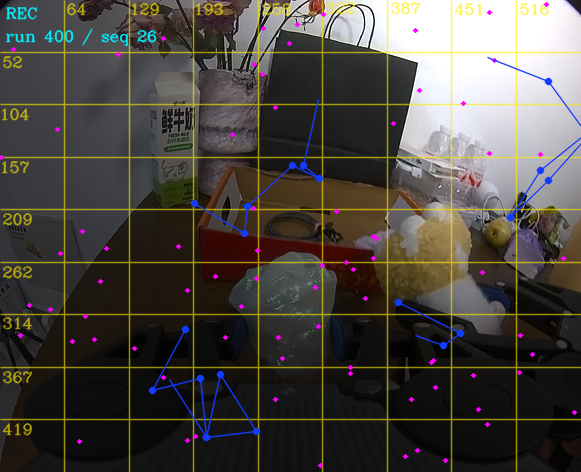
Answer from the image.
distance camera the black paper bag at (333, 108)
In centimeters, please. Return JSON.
{"estimate_cm": 41.4}
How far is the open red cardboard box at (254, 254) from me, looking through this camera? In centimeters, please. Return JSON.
{"estimate_cm": 28.0}
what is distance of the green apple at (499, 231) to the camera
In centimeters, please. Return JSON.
{"estimate_cm": 48.9}
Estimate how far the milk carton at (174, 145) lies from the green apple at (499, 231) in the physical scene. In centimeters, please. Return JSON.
{"estimate_cm": 69.1}
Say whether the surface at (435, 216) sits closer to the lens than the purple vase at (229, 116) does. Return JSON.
{"estimate": true}
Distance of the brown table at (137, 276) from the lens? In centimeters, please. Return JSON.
{"estimate_cm": 28.7}
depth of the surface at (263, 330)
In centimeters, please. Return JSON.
{"estimate_cm": 11.6}
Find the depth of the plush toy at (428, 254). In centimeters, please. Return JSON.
{"estimate_cm": 13.9}
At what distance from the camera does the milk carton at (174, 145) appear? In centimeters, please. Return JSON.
{"estimate_cm": 38.5}
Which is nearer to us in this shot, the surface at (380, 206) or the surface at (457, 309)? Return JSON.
{"estimate": "surface at (457, 309)"}
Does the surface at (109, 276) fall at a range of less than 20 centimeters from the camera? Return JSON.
{"estimate": false}
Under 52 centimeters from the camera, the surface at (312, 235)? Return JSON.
{"estimate": true}
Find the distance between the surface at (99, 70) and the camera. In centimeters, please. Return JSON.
{"estimate_cm": 41.1}
